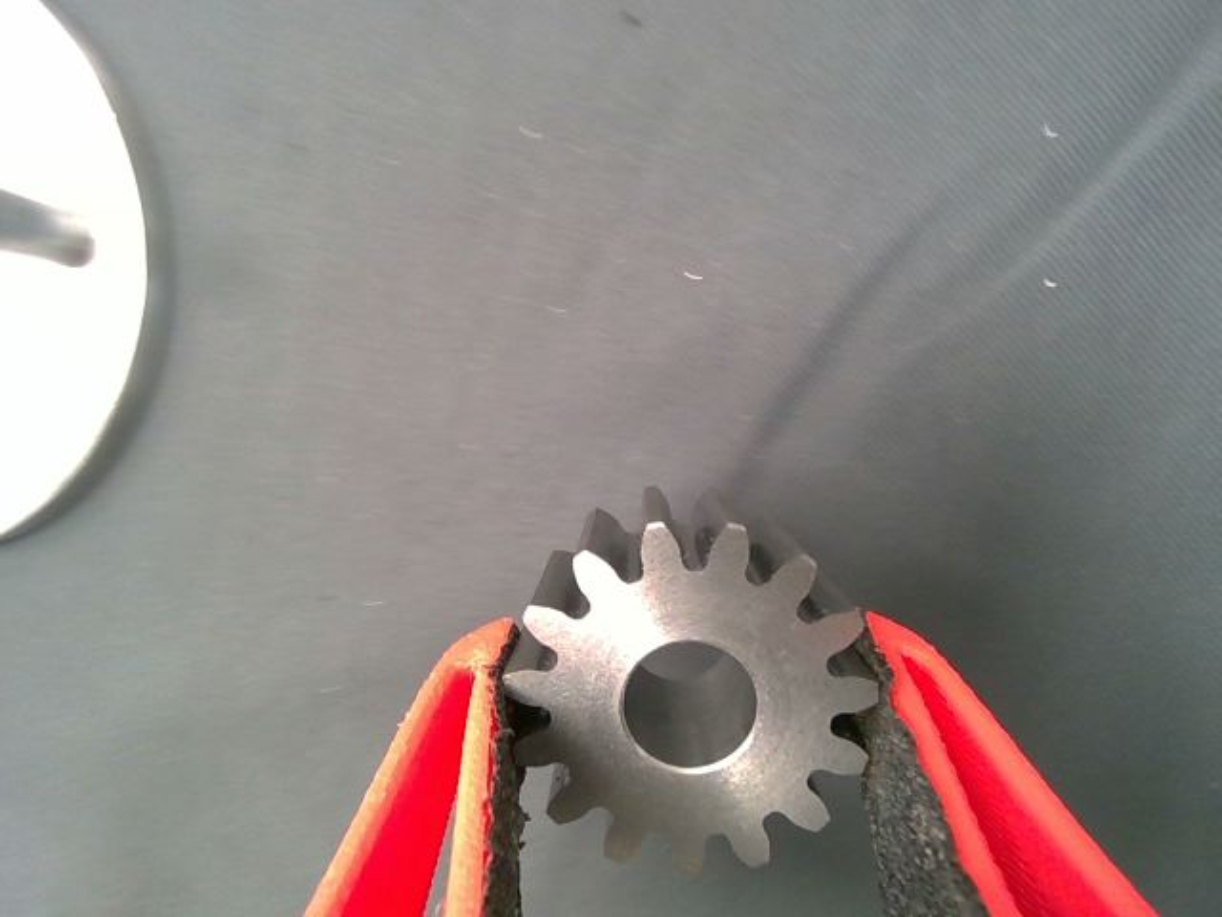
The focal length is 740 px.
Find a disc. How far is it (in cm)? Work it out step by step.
Pixel: (58, 287)
Edges: (83, 41), (83, 491)
Apparent size = 491 - 41 = 450 px
Actual size ≈ 9.4 cm
Distance from the camera = focal length * actual size / apparent size = 740 * 9.4 / 450 = 15.5 cm
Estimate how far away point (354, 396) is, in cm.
15.0
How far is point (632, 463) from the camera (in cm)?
14.2
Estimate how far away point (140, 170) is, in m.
0.150
